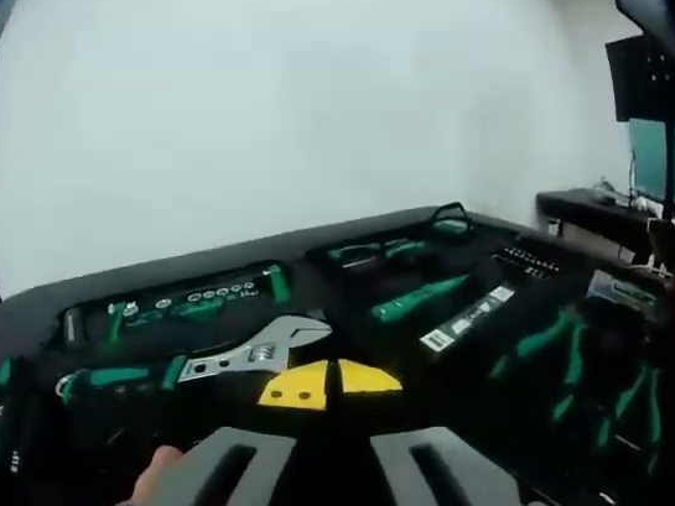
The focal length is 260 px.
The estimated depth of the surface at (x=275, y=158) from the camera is 45.1 cm.
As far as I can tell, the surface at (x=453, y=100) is 56.0 cm from the camera.
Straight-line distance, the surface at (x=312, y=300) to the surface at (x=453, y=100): 65.8 cm.
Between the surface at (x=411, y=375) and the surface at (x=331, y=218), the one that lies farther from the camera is the surface at (x=331, y=218).
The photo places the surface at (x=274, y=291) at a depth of 21.3 cm.
